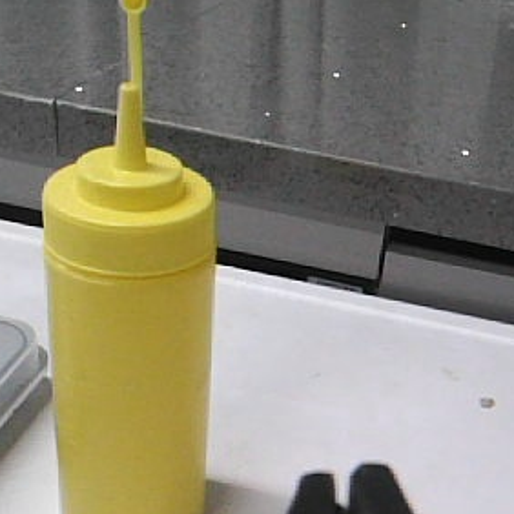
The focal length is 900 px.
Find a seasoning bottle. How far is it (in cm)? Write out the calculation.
Location: (128, 214)
Endpoints: (48, 275), (214, 275)
Apparent span = 214 - 48 = 166 px
Real span: about 5.8 cm
Depth = focal length * real span / apparent span = 900 * 5.8 / 166 = 31.4 cm
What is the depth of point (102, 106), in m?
0.58
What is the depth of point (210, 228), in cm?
33.0
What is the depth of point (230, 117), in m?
0.59
